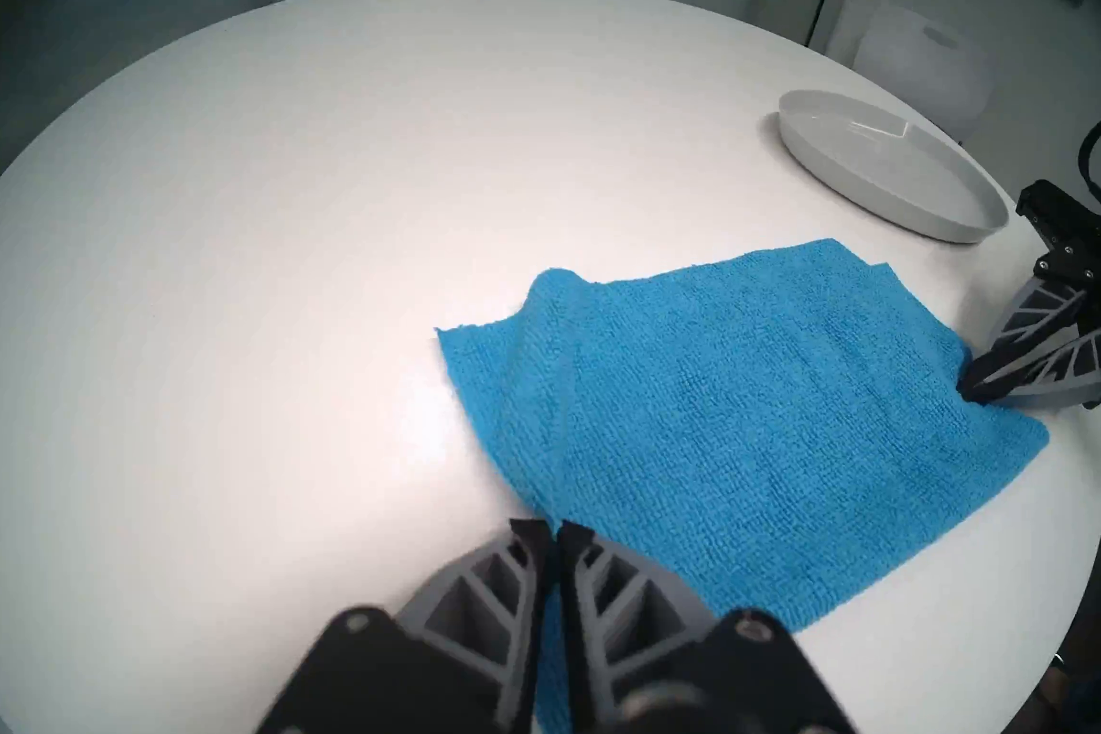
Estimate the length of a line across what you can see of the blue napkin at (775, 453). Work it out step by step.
True span ≈ 13.9 cm
Endpoints: (652, 277), (868, 585)
Apparent span = √((868 − 652)² + (585 − 277)²) = 376 px
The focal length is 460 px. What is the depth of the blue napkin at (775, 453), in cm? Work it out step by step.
Depth = focal length × true span / apparent span = 460 × 13.9 / 376 = 17.0 cm
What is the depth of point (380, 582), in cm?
12.0
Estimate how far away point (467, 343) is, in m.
0.168
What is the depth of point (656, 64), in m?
0.377
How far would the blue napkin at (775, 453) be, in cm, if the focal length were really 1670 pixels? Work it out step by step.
Depth = focal length × true span / apparent span = 1670 × 13.9 / 376 = 61.7 cm
